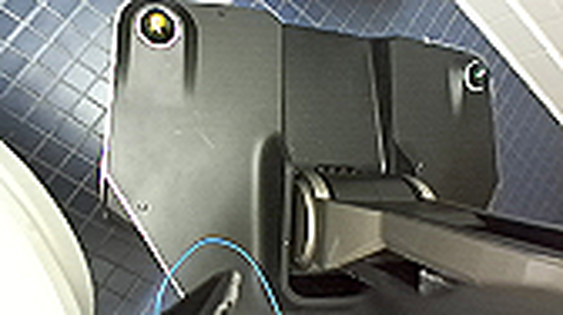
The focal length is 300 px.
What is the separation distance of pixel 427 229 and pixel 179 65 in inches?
13.88

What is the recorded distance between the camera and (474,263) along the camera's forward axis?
18.5 centimetres

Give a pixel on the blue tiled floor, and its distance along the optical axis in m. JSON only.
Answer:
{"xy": [58, 102], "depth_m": 0.615}

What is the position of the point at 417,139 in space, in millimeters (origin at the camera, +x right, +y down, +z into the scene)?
(236, -46, 505)

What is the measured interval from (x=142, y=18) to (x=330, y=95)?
0.976ft

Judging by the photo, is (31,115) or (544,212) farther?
(544,212)

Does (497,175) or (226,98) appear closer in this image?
(226,98)

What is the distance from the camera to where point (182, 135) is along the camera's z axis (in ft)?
1.295

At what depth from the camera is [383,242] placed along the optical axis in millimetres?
257

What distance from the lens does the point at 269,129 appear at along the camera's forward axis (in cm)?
42.7

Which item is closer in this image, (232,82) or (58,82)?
(232,82)

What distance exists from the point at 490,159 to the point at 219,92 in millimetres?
506

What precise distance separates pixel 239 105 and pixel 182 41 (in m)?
0.113

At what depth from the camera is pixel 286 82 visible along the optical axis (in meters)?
0.486

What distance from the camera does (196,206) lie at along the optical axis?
0.388m

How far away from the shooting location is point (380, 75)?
1.717 feet

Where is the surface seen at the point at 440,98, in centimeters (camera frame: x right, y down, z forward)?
(28.7, -11.8, 52.5)

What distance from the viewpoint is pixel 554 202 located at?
1.070 m
